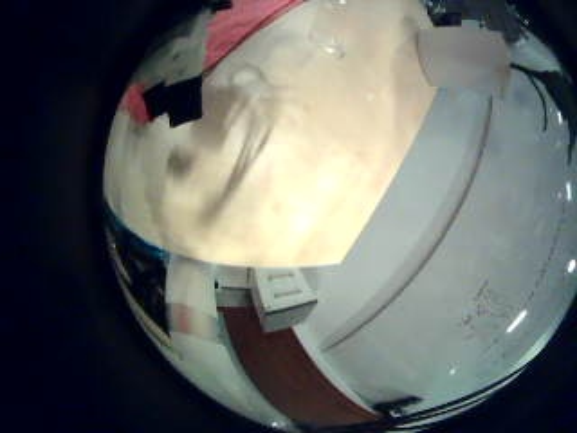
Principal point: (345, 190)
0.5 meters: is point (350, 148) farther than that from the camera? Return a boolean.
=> False
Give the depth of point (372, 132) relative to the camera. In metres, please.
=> 0.222 meters
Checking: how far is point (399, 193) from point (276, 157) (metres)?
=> 0.709 meters
